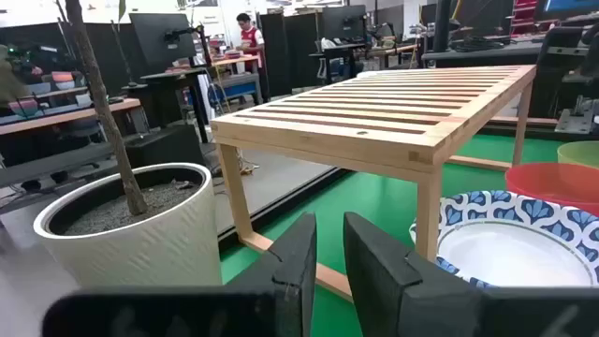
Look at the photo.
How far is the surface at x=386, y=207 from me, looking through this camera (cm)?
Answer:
44.7 cm or so.
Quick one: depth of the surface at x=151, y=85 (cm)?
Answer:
It's roughly 280.1 cm from the lens.
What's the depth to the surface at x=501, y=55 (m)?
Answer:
About 0.959 m.
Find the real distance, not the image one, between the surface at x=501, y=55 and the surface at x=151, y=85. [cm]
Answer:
It comes to 278.2 cm.
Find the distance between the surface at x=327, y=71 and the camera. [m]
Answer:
Maybe 4.625 m.
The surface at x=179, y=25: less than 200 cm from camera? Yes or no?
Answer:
No.
